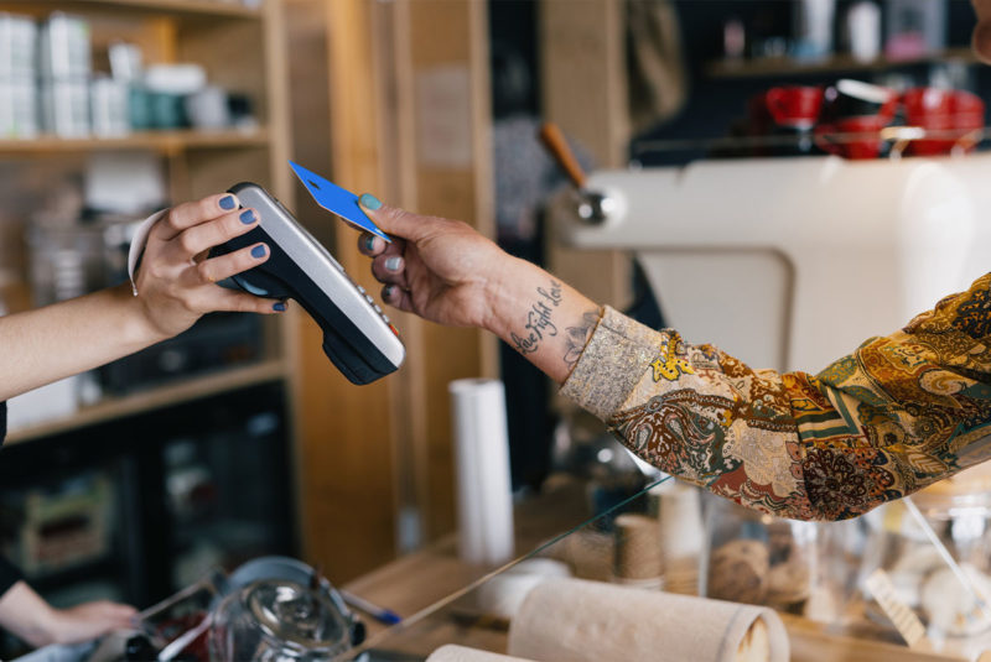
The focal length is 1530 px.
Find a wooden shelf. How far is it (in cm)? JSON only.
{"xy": [156, 400], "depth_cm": 338.1}
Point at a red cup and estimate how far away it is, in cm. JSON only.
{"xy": [852, 136], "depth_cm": 215.1}
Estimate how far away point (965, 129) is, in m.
2.265
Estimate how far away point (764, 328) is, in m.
2.153
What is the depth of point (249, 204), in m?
1.561
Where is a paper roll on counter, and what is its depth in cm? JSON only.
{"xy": [482, 470], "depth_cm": 216.0}
